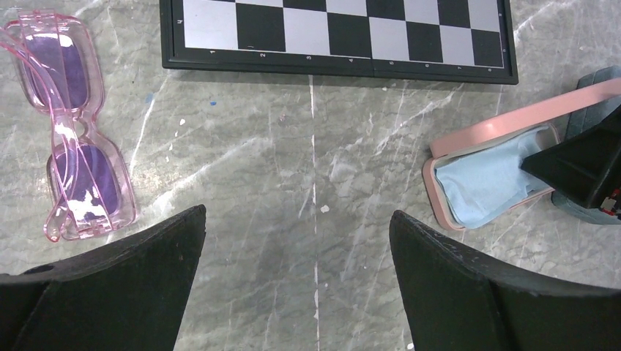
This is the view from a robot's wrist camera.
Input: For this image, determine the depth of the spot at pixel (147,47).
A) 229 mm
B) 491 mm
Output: A)
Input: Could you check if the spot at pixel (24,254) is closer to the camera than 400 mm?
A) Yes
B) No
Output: A)
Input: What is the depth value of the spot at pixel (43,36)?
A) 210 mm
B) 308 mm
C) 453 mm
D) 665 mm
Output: A)
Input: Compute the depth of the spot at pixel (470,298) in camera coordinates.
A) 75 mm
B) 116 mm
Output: A)
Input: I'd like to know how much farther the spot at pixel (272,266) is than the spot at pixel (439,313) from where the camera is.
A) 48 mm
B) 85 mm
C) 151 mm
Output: C)
